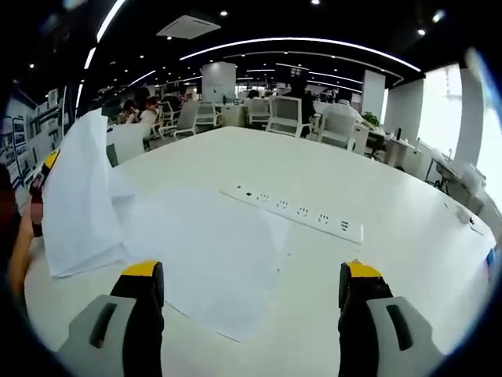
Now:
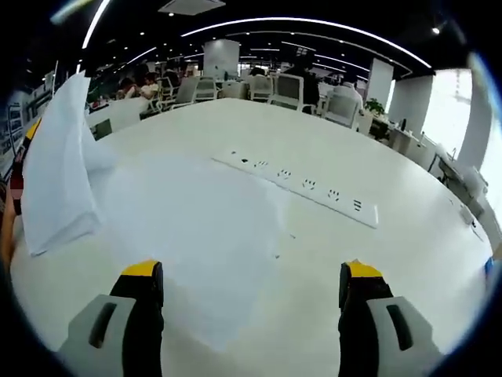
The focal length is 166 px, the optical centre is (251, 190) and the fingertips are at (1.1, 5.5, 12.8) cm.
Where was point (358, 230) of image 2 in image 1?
[344, 247]
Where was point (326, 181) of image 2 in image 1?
[319, 207]
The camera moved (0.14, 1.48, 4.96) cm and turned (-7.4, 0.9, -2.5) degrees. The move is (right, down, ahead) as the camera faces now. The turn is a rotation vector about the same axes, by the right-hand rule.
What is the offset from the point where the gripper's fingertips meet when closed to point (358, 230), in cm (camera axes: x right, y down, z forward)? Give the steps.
In image 1: (344, 247)
Lens distortion: significant, but it mostly cancels in the depth
With the camera's turn undone = (344, 247) rotated by (7.4, -0.9, 2.5) degrees = (335, 227)
Parallax in x = 335 - 358 = -23 px
Pixels from centre = 335 - 251 = 84 px
Depth = (focal length * move right - pixels from centre * move ahead) / parallax = (166 * 0.14 - 84 * 4.96) / (-23) = (23.24 - 416.64) / (-23) = -393.4 / (-23) = 17.1 cm
Right of the camera ≈ 13.3 cm
Down from the camera ≈ 5.0 cm
Offset = (right, down, depth) - fingertips = (13.3, 5.0, 17.1) - (1.1, 5.5, 12.8) = (12.2, -0.5, 4.3) cm
Would the fingertips close on that exact spot? no
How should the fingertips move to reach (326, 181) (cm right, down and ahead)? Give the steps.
In image 1: (319, 207)
Lens distortion: small
With the camera's turn undone = (319, 207) rotated by (7.4, -0.9, 2.5) degrees = (315, 188)
Parallax in x = 315 - 326 = -11 px
Pixels from centre = 315 - 251 = 64 px
Depth = (focal length * move right - pixels from centre * move ahead) / parallax = (166 * 0.14 - 64 * 4.96) / (-11) = (23.24 - 317.44) / (-11) = -294.2 / (-11) = 26.7 cm
Right of the camera ≈ 13.1 cm
Down from the camera ≈ -1.7 cm
Offset = (right, down, depth) - fingertips = (13.1, -1.7, 26.7) - (1.1, 5.5, 12.8) = (12.0, -7.2, 13.9) cm
Would the fingertips close on that exact spot? no
